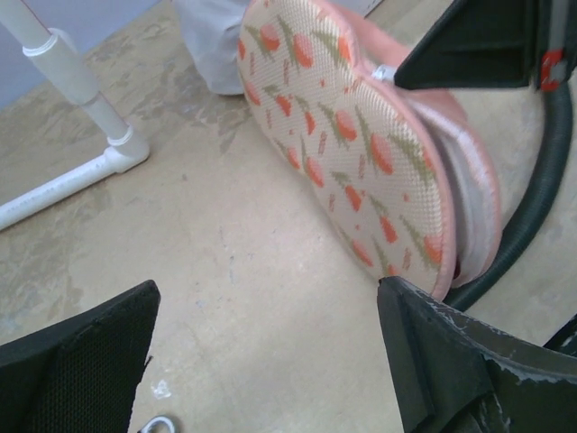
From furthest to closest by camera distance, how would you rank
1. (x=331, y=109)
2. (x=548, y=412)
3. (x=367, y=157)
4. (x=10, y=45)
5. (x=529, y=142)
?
1. (x=10, y=45)
2. (x=529, y=142)
3. (x=331, y=109)
4. (x=367, y=157)
5. (x=548, y=412)

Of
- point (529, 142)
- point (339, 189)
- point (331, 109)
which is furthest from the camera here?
point (529, 142)

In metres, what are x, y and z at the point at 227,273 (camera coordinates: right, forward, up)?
(-0.062, 0.397, -0.059)

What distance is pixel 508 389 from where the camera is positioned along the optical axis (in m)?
0.067

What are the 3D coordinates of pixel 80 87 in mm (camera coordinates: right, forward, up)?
(-198, 370, 123)

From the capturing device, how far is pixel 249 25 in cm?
36.2

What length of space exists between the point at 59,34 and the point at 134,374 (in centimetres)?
35.0

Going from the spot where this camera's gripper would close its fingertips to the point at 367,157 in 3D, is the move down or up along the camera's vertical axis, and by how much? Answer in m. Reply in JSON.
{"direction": "up", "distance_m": 0.069}

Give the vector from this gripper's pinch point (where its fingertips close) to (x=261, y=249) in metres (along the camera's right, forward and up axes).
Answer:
(-0.022, 0.254, -0.008)

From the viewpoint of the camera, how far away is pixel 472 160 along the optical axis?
0.778ft

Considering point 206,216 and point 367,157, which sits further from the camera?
point 206,216

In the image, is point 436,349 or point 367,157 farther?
point 367,157

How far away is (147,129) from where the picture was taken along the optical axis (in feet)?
1.678

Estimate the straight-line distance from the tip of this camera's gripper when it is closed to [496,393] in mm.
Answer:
89

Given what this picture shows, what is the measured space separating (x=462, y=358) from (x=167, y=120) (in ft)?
1.624

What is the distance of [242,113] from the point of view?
0.487 metres

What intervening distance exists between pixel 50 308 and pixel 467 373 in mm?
460

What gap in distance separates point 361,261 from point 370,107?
142 millimetres

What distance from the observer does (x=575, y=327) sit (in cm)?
30.8

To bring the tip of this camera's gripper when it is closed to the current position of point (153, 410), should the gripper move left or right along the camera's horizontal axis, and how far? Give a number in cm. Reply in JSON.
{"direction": "left", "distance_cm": 11.8}

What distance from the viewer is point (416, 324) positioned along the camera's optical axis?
116mm

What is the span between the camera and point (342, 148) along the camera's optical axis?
1.009ft

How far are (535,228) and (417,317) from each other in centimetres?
27.9

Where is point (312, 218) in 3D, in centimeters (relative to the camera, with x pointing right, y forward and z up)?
(2.5, 40.4, -0.2)

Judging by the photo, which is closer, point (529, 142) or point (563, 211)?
point (563, 211)

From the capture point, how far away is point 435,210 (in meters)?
0.235

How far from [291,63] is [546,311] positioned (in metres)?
0.302
